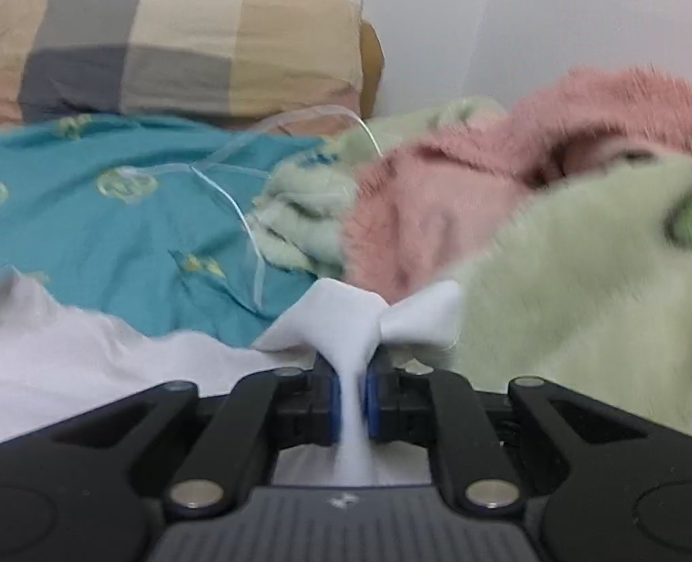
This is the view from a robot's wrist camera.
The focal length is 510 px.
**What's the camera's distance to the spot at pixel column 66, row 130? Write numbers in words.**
five hundred eighty-eight millimetres

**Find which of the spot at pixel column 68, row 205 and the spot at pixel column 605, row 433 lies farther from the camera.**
the spot at pixel column 68, row 205

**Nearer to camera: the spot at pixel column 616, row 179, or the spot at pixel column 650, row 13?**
the spot at pixel column 616, row 179

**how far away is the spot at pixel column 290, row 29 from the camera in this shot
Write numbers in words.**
seven hundred seventy-eight millimetres

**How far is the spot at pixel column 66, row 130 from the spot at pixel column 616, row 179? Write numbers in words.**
six hundred fifty-two millimetres

